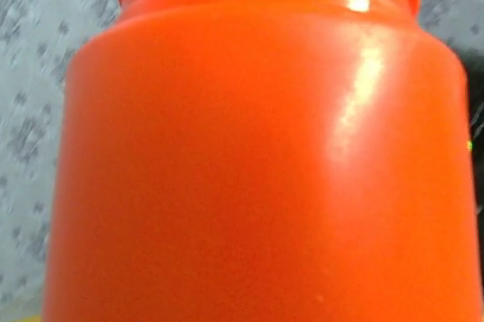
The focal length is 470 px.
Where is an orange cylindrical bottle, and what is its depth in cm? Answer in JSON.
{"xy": [263, 259], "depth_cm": 4.7}
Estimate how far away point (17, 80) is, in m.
0.474
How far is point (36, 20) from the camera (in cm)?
47.4
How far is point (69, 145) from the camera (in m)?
0.060
